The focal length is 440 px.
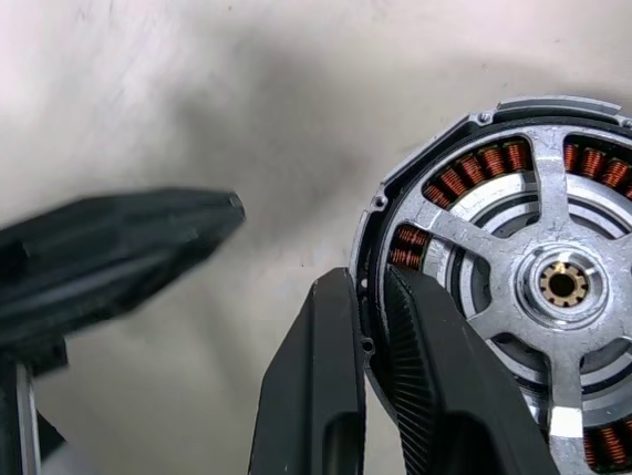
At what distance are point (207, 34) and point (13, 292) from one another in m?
0.131

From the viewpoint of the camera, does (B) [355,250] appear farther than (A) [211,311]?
No

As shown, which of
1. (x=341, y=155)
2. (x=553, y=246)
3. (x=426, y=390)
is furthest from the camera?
(x=341, y=155)

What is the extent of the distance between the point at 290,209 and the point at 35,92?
158 millimetres

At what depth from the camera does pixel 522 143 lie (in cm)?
9.8

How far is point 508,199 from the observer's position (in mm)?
99

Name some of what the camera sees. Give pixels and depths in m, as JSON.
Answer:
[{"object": "spoked rotor", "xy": [570, 287], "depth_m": 0.090}, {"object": "motor housing", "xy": [545, 298], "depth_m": 0.090}]

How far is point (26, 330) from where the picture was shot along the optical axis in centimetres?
9.8

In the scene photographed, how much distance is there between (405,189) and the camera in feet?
0.334

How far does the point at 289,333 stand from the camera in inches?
2.89

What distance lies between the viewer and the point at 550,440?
0.086 metres

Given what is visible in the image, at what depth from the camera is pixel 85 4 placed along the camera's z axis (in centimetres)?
20.7

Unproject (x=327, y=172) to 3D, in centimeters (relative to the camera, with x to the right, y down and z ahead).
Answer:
(0.4, -2.3, 15.5)

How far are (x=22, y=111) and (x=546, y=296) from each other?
0.250 m

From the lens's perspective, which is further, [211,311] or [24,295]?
[211,311]

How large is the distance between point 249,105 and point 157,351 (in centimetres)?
10.3

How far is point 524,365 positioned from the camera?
9.5 cm

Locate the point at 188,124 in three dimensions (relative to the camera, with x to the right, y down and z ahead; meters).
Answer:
(-0.053, -0.047, 0.180)
